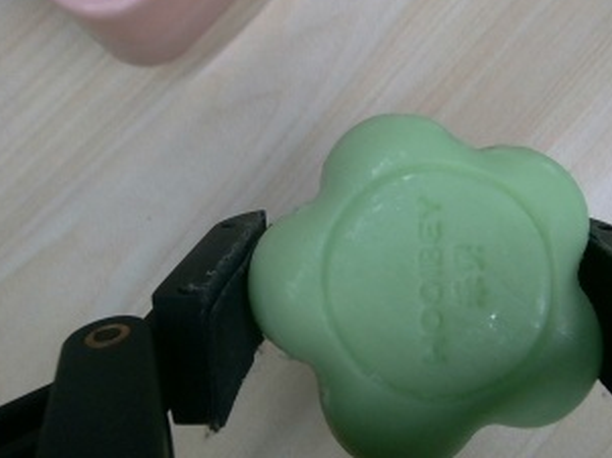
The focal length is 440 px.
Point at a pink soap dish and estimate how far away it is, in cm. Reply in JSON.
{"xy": [145, 11], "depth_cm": 13.5}
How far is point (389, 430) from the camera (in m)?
0.074
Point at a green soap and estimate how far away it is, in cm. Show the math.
Position in the image: (415, 292)
Edge pixels: (253, 303), (577, 268)
Size in pixels = sqrt((577 - 253)^2 + (303 - 268)^2) = 326 px
Physical size: about 5.8 cm
Depth = focal length * physical size / size in pixels = 440 * 5.8 / 326 = 7.8 cm
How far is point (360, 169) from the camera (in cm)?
7.5
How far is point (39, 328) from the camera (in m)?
0.152
